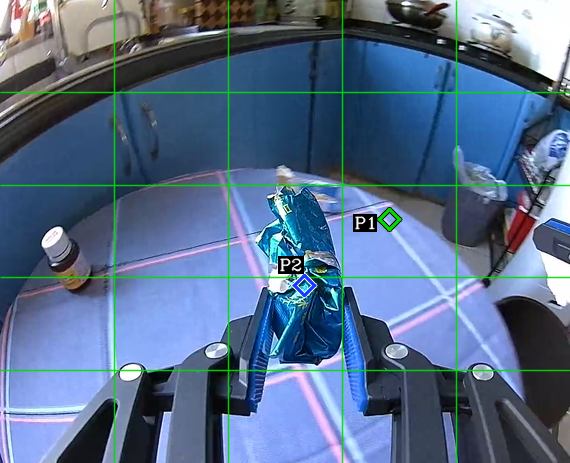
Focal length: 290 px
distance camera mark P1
35.4cm, roughly.

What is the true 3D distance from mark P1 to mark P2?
Somewhere around 28.1cm.

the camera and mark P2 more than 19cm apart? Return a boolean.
False

